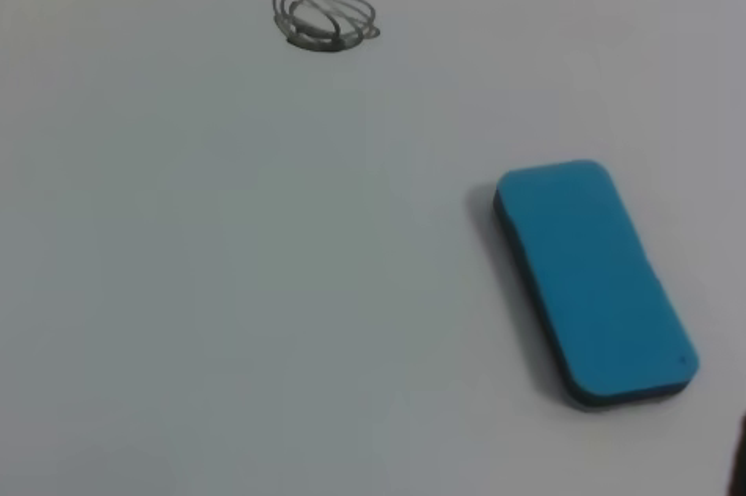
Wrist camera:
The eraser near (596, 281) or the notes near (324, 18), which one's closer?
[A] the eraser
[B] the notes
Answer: [A] the eraser
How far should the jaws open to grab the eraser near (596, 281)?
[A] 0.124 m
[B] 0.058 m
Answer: [B] 0.058 m
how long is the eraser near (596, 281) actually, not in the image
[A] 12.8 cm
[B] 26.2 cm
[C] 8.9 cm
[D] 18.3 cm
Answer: [A] 12.8 cm
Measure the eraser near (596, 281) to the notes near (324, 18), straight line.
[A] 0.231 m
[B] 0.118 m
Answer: [A] 0.231 m
